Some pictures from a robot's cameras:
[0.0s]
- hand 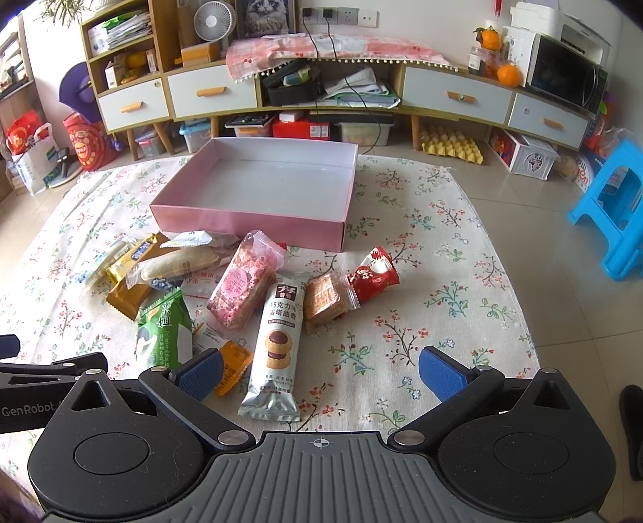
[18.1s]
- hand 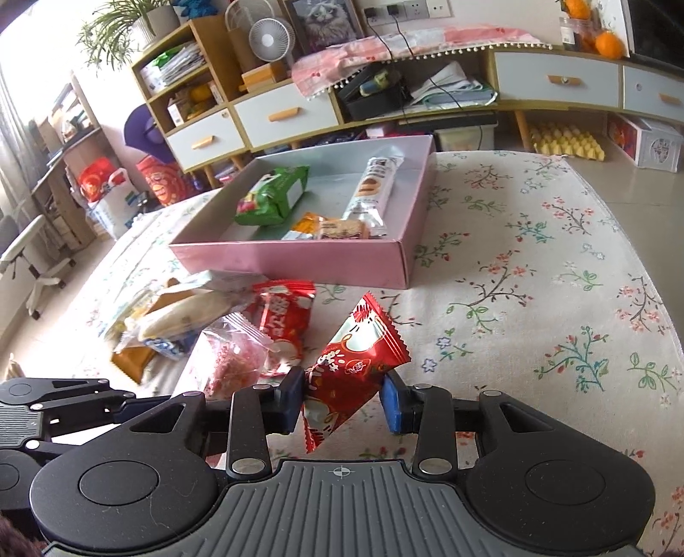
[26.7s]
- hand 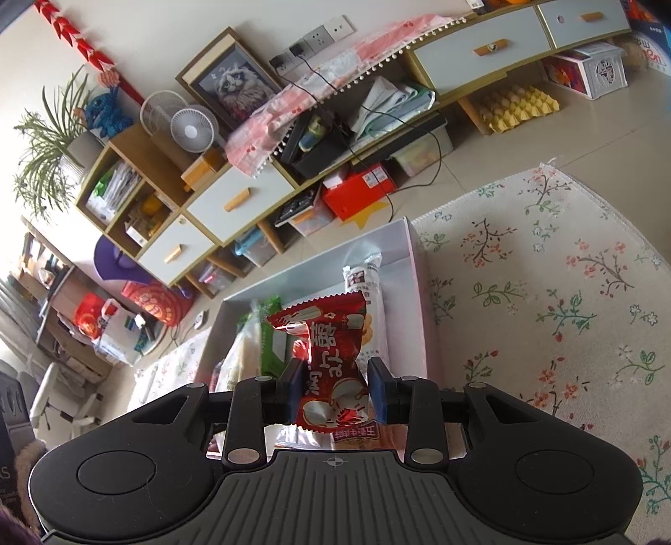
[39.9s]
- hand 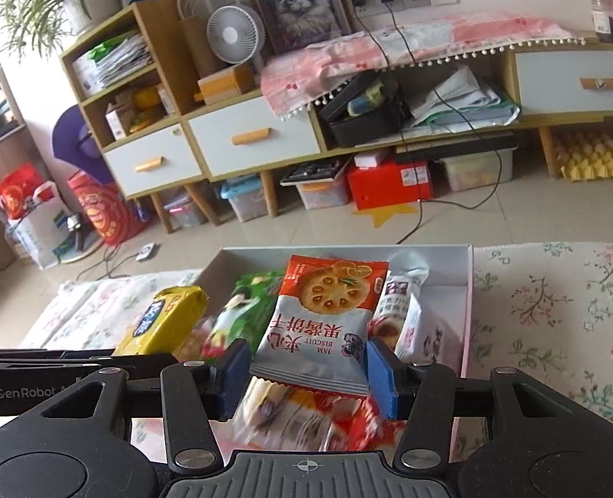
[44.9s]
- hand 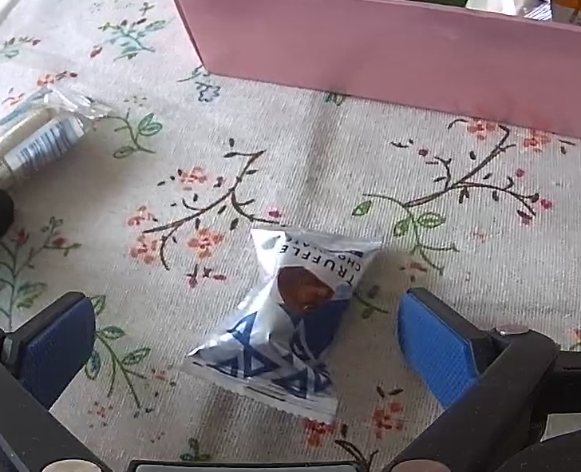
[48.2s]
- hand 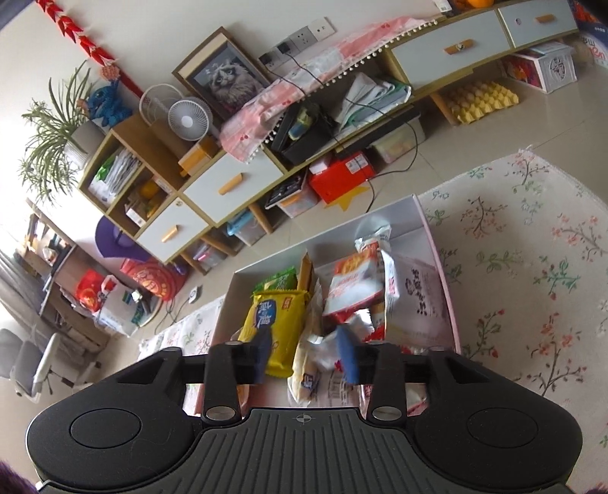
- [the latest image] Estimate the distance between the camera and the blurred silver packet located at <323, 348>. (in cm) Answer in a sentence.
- The blurred silver packet located at <323, 348> sits about 21.2 cm away.
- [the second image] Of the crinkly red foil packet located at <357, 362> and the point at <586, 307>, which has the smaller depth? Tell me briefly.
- The crinkly red foil packet located at <357, 362>.
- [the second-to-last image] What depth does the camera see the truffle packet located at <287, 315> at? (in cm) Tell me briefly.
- It's about 14.7 cm away.
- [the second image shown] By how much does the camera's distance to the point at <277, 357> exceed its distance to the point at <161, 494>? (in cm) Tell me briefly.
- 10.1 cm.
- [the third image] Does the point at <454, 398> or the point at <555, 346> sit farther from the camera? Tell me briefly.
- Looks like the point at <555, 346>.
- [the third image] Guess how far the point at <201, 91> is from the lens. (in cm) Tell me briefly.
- 90.9 cm from the camera.
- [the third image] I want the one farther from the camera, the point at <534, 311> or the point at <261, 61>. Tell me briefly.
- It's the point at <261, 61>.
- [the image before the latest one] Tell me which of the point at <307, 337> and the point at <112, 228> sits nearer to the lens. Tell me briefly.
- Looks like the point at <307, 337>.
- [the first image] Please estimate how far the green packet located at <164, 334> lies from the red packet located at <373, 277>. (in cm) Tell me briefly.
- Somewhere around 19.1 cm.
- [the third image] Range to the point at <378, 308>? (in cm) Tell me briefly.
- The point at <378, 308> sits about 24.7 cm away.
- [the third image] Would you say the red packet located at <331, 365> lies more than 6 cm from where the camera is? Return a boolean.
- true
